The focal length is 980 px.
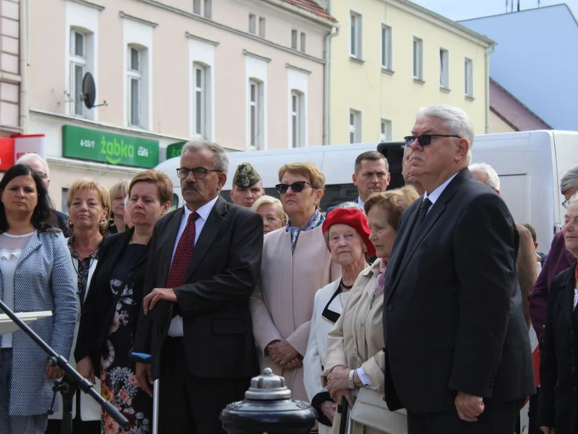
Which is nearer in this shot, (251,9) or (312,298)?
(312,298)

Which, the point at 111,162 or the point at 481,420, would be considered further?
the point at 111,162

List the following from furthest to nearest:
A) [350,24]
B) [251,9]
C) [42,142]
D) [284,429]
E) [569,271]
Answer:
[350,24] > [251,9] > [42,142] > [569,271] > [284,429]

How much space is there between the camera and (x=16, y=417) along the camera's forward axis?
233 inches

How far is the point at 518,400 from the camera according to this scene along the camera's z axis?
4165 mm

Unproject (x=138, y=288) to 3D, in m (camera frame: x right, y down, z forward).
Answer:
(-0.92, 0.44, 5.98)

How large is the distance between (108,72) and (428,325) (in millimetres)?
16985

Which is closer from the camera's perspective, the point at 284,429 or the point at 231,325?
the point at 284,429

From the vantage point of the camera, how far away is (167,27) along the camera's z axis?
21.7m

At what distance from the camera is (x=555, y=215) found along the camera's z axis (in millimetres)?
10826

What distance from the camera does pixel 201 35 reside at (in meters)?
22.8

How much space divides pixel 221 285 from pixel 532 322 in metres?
2.12

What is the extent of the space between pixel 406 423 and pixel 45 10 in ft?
52.2

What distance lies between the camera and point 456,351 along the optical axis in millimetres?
3981

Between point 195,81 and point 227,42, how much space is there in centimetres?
149

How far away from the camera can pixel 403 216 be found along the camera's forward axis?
15.0 feet

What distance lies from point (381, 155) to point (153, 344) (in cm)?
286

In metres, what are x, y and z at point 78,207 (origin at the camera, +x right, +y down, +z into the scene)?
(-1.47, -0.07, 6.82)

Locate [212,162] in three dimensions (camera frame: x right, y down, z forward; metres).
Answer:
(-0.46, -0.32, 5.80)

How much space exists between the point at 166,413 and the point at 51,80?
47.1 ft

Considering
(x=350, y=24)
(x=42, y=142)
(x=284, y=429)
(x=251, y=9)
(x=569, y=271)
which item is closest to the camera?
(x=284, y=429)

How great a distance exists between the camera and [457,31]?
112ft

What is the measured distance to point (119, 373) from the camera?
584cm
